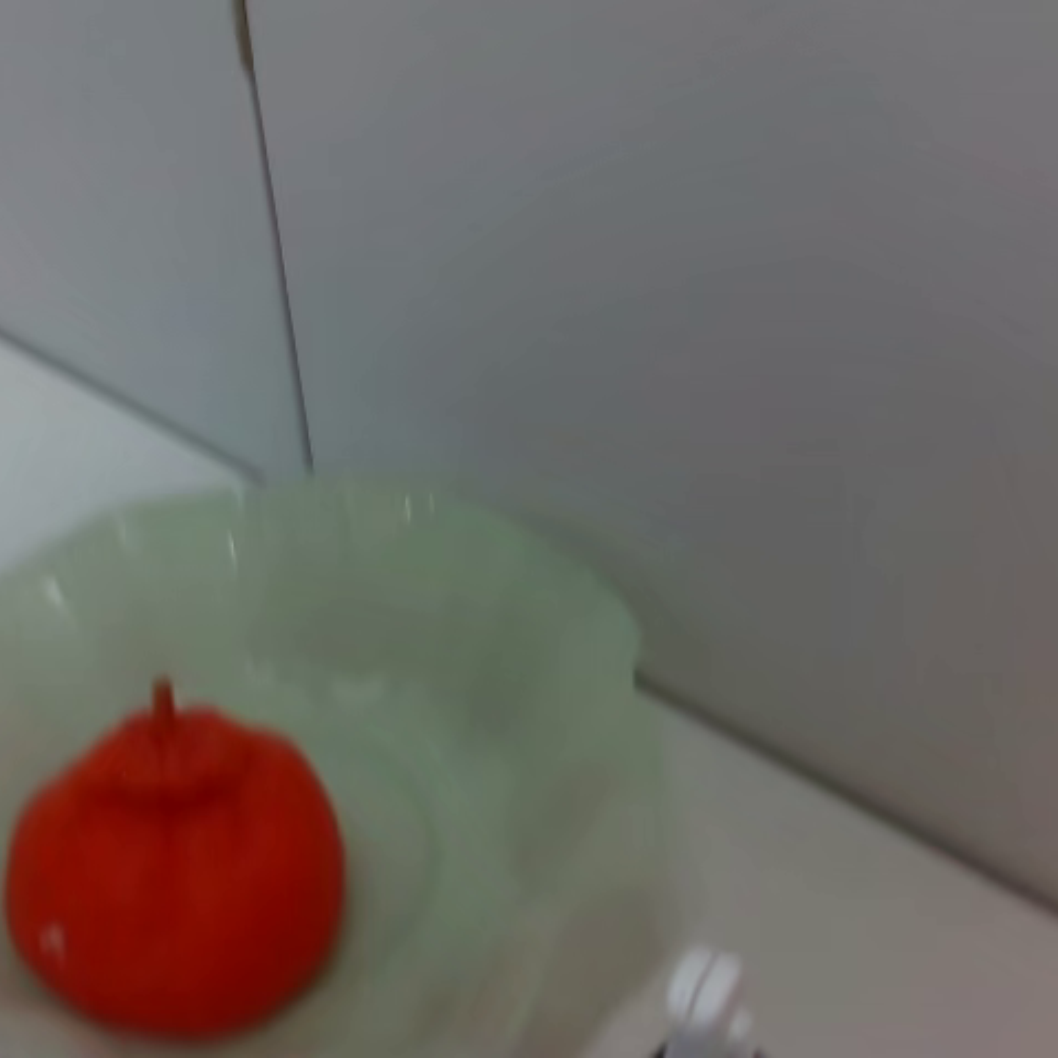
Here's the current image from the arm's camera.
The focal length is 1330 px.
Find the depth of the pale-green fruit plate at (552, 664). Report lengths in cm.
39.8 centimeters.
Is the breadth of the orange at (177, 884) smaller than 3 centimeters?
No.
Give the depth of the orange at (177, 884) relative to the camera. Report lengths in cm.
32.8 centimeters.
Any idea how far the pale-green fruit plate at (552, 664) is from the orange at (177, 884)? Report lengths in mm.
129 millimeters.
